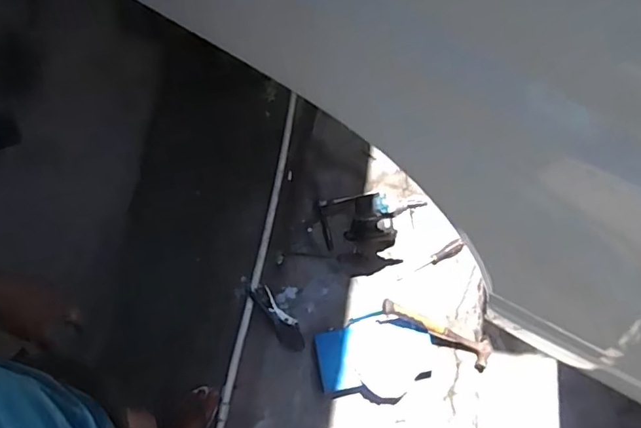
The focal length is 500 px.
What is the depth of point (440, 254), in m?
1.420
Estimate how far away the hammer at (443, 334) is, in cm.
135.5
